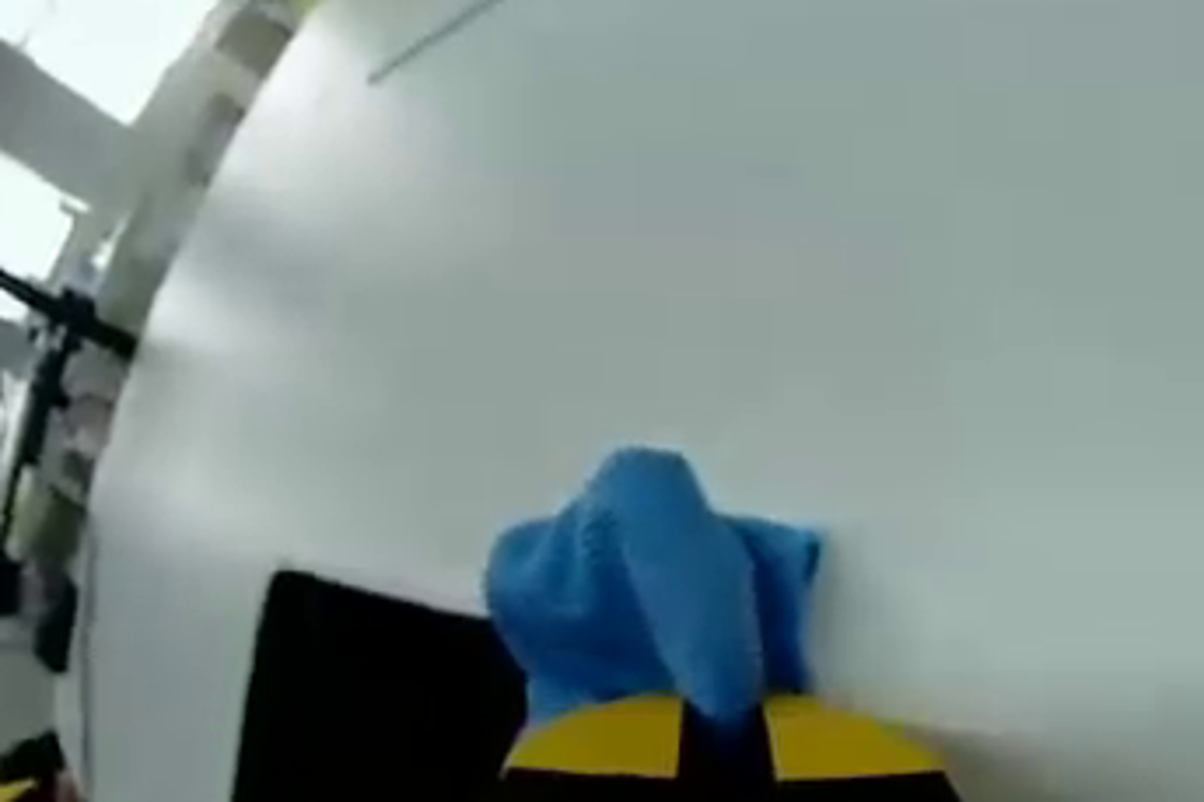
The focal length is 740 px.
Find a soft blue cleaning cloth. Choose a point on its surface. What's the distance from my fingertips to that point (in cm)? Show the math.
Where the fingertips would meet: pixel (760, 666), depth ~ 12.8 cm
Soft blue cleaning cloth: pixel (631, 593), depth ~ 11.2 cm
Ahead = object depth - fingertip depth = 11.2 - 12.8 = -1.6 cm
Right of the fingertips ~ -2.2 cm
Down from the fingertips ~ -1.9 cm
Distance = sqrt(ahead**2 + right**2 + down**2) = sqrt((-1.6)**2 + (-2.2)**2 + (-1.9)**2) = 3.3 cm
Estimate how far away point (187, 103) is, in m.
3.782
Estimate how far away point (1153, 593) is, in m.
0.100
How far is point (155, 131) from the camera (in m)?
3.643
